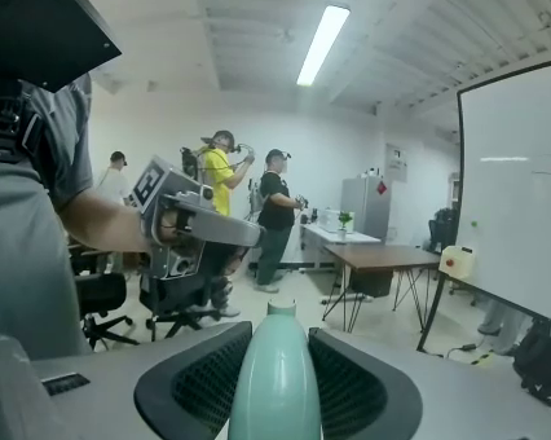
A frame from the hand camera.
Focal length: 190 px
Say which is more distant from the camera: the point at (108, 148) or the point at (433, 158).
the point at (433, 158)
